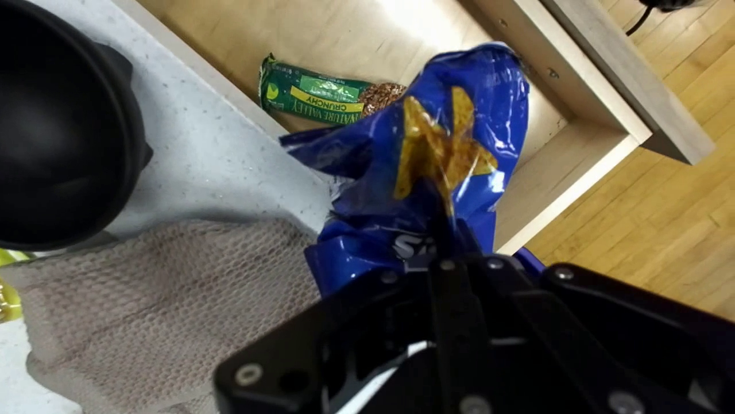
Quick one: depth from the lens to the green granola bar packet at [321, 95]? roughly 15.0 in
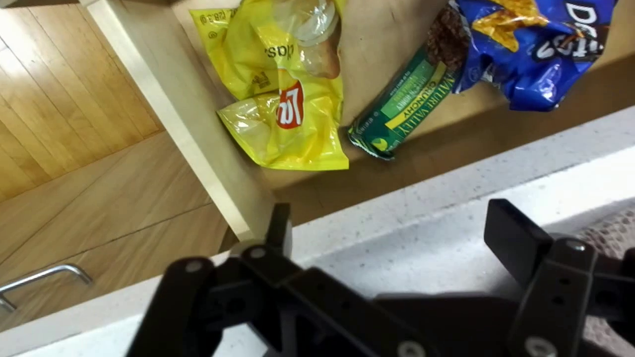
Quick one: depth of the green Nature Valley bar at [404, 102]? roughly 11.9 in
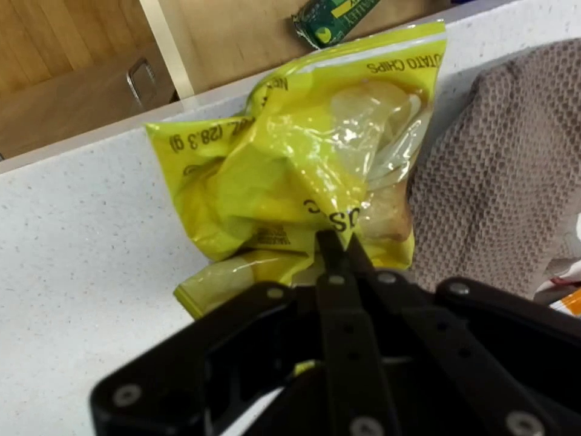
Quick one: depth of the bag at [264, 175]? roughly 5.9 in
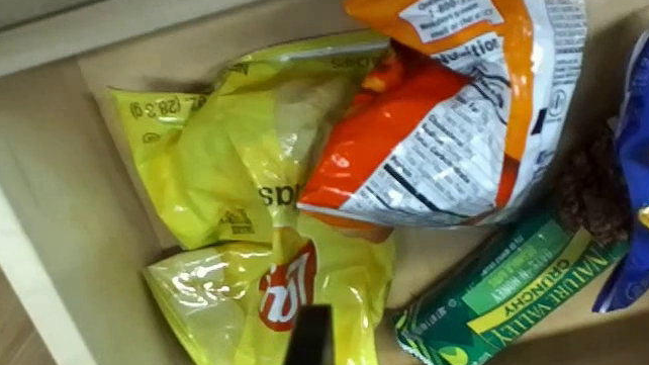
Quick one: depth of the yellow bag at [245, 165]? roughly 10.8 in
